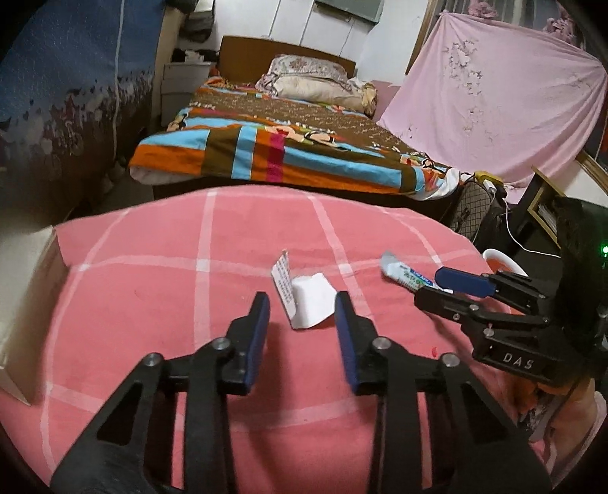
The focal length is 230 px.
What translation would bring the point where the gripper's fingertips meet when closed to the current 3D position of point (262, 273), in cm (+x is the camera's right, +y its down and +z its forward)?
(-2.5, -1.4, 2.7)

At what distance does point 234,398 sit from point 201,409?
5.3cm

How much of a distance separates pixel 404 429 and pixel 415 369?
0.030m

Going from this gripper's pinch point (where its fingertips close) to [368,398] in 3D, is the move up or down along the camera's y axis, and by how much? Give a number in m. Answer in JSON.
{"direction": "down", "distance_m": 0.050}

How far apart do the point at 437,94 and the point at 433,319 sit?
1660 millimetres

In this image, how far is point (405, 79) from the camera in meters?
1.354

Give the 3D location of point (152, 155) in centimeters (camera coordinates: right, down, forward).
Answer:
(-32.7, -19.2, 41.6)

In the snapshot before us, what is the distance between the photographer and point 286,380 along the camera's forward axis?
10.4cm

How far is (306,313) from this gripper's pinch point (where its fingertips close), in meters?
0.014

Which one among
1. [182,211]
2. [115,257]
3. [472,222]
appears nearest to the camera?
[115,257]

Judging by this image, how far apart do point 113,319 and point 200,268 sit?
0.068 meters

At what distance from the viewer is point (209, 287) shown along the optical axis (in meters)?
0.136

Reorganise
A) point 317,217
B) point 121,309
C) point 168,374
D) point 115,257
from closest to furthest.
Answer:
point 168,374, point 121,309, point 115,257, point 317,217

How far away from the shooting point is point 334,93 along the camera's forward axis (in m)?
1.663

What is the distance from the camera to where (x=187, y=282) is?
0.435 feet

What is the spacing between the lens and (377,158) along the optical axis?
2.219ft

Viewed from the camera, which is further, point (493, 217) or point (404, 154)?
point (404, 154)

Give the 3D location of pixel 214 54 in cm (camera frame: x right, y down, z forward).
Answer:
(-80.2, -175.1, 154.3)

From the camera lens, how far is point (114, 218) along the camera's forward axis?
18.2cm

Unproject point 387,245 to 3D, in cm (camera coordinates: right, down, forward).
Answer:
(8.0, 0.3, 20.4)

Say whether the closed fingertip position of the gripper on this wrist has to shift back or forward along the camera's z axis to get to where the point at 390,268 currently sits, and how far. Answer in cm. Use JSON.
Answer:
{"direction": "forward", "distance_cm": 3.9}

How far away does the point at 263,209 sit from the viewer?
0.698 feet

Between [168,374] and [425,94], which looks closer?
[168,374]

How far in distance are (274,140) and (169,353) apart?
54.7 cm

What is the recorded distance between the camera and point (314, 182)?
592 mm

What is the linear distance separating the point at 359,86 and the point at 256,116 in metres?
1.472

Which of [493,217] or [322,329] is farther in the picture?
[493,217]
